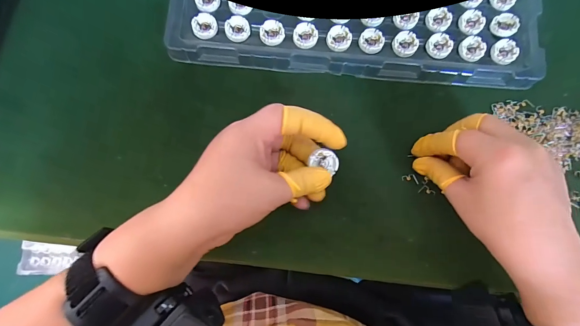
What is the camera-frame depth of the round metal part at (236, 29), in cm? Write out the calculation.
Edges: (237, 15), (237, 42)
Real size parallel to the image plane ~ 2.5 cm
Apparent size = 42 - 15 = 27 px
Focal length ~ 290 px
Depth = focal length * real size / apparent size = 290 * 2.5 / 27 = 26.9 cm
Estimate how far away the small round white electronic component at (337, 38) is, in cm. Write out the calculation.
Edges: (339, 24), (339, 52)
Real size parallel to the image plane ~ 2.5 cm
Apparent size = 52 - 24 = 28 px
Depth = focal length * real size / apparent size = 290 * 2.5 / 28 = 25.9 cm
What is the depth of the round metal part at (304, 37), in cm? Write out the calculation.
Edges: (305, 22), (305, 49)
Real size parallel to the image plane ~ 2.5 cm
Apparent size = 49 - 22 = 27 px
Depth = focal length * real size / apparent size = 290 * 2.5 / 27 = 26.9 cm
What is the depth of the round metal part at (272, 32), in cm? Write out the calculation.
Edges: (272, 19), (272, 46)
Real size parallel to the image plane ~ 2.5 cm
Apparent size = 46 - 19 = 27 px
Depth = focal length * real size / apparent size = 290 * 2.5 / 27 = 26.9 cm
